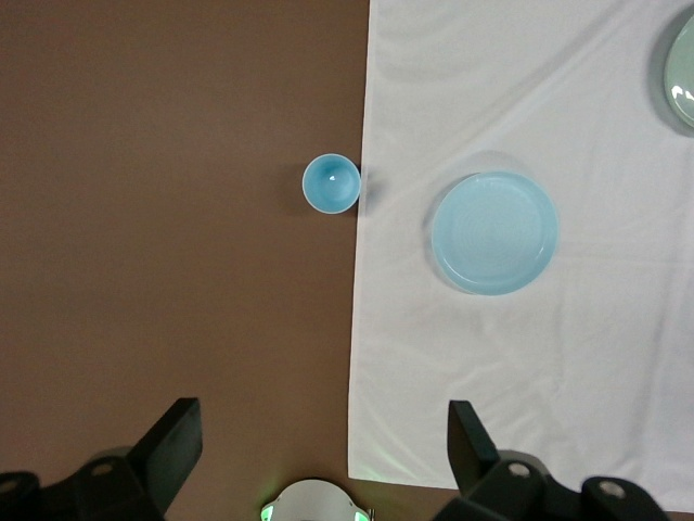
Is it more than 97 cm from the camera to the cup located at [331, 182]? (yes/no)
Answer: No.
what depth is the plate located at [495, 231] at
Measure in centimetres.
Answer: 62.5 cm.
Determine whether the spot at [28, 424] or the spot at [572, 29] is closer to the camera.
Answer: The spot at [572, 29].
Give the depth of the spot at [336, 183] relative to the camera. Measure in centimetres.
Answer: 60.0 cm.
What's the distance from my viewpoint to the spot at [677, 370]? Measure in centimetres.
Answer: 65.9 cm.
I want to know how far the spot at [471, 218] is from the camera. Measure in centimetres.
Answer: 62.3 cm.
